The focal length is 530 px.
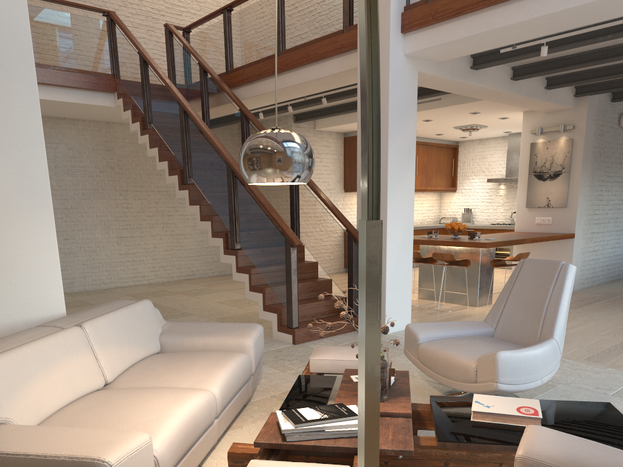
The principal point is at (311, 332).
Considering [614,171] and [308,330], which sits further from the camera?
[614,171]

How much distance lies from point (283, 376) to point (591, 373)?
8.46 feet

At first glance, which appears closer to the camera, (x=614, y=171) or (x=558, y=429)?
(x=558, y=429)

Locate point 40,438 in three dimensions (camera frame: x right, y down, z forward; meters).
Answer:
(-1.10, 0.43, 2.14)

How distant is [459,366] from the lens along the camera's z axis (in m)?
3.44

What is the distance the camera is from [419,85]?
6171mm

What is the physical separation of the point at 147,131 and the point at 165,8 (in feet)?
12.6

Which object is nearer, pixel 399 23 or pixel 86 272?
pixel 399 23

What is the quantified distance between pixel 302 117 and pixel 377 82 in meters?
9.95

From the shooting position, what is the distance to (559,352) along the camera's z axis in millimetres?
3566

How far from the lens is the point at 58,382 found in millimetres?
2735

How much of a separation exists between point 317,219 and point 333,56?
1828mm

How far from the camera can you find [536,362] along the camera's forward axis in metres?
3.30

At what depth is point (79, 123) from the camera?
884 centimetres

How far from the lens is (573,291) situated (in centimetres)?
846

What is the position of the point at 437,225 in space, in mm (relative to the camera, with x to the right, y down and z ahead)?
(2895, -2456, 12163)

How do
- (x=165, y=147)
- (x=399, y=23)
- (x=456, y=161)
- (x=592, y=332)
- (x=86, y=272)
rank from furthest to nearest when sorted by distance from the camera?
1. (x=456, y=161)
2. (x=86, y=272)
3. (x=165, y=147)
4. (x=592, y=332)
5. (x=399, y=23)

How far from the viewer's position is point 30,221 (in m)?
3.37

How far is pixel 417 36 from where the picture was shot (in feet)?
17.0

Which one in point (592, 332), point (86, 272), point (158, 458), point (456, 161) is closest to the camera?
point (158, 458)

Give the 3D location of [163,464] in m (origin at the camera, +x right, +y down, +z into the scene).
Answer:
(-0.65, 0.58, 2.34)

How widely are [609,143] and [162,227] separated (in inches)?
308

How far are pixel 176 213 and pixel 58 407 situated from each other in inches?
320
